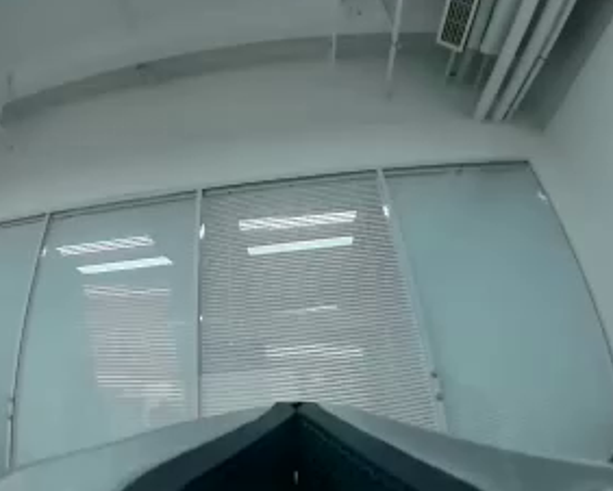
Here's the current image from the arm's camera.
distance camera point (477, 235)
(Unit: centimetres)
It's roughly 178.9 cm from the lens.
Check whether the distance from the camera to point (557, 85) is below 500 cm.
Yes.
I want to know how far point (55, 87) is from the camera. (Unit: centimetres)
It's 233.2 cm away.
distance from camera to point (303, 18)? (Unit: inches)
The camera is 79.1 in from point (303, 18).
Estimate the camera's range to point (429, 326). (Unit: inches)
Its depth is about 61.7 in.
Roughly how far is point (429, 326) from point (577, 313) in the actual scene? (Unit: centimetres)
About 92.5 cm apart.
